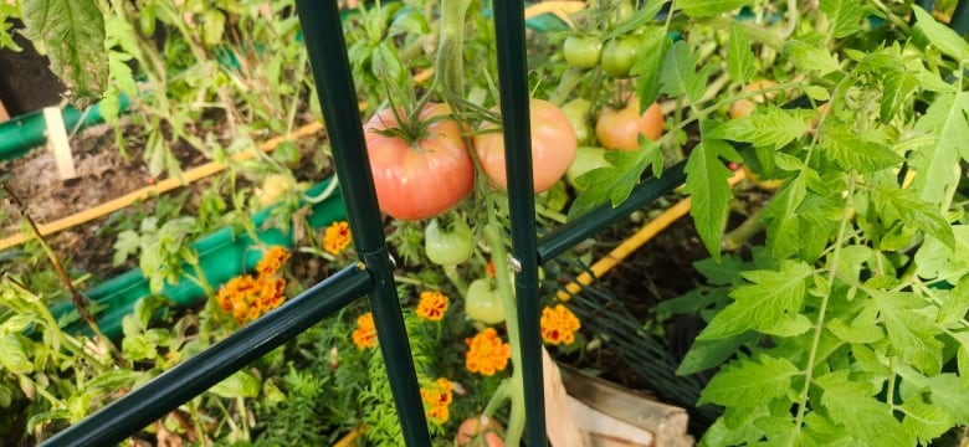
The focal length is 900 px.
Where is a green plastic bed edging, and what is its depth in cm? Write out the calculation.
Pixel: (213, 261)
Edges: (66, 325), (342, 201)
Size in the image = sqrt((342 - 66)**2 + (325 - 201)**2) = 303 px
Actual size ~ 43.7 cm
Depth = focal length * actual size / size in the image = 900 * 43.7 / 303 = 129.8 cm
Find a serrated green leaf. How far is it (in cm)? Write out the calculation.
Pixel: (762, 302)
Edges: (698, 339), (813, 270)
Size in the image = sqrt((813 - 698)**2 + (339 - 270)**2) = 134 px
Actual size ~ 10.2 cm
Depth = focal length * actual size / size in the image = 900 * 10.2 / 134 = 68.5 cm
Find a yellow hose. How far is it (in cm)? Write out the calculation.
Pixel: (632, 243)
Edges: (555, 296), (739, 169)
Size in the image = sqrt((739 - 555)**2 + (296 - 169)**2) = 224 px
Actual size ~ 33.1 cm
Depth = focal length * actual size / size in the image = 900 * 33.1 / 224 = 133.0 cm
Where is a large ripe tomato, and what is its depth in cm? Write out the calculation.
Pixel: (419, 165)
Edges: (380, 111), (449, 209)
Size in the image = sqrt((449 - 380)**2 + (209 - 111)**2) = 120 px
Actual size ~ 9.4 cm
Depth = focal length * actual size / size in the image = 900 * 9.4 / 120 = 70.5 cm
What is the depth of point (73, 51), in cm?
51.7
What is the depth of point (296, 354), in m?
1.232
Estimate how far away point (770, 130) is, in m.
0.683
